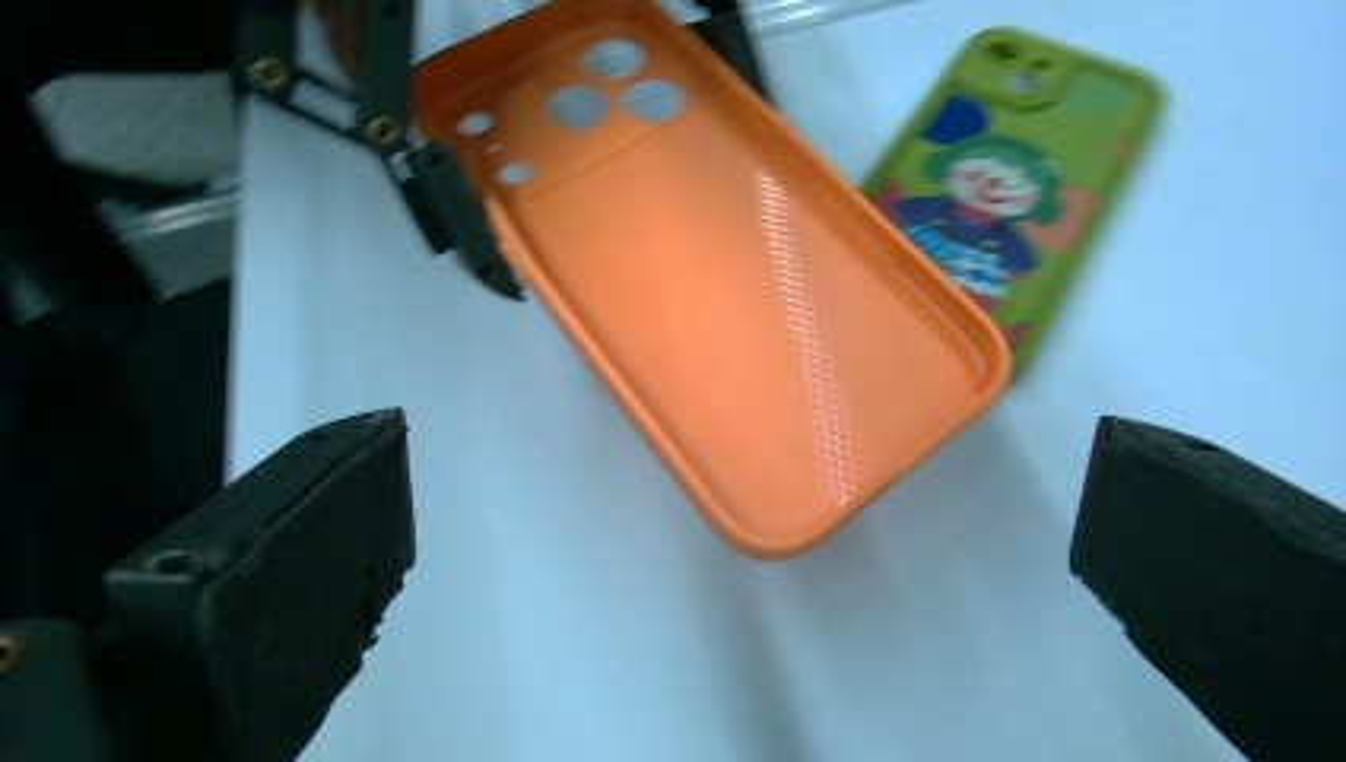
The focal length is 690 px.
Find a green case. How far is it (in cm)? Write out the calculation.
Location: (998, 176)
Opposite edges: (902, 130), (1094, 230)
Size in pixels = √((1094 - 902)² + (230 - 130)²) = 216 px
Real size ≈ 7.2 cm
Depth = focal length · real size / size in pixels = 690 · 7.2 / 216 = 23.0 cm
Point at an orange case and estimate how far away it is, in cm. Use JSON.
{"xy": [798, 357], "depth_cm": 15.4}
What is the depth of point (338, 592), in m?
0.070
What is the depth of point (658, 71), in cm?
18.9
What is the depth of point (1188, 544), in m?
0.073
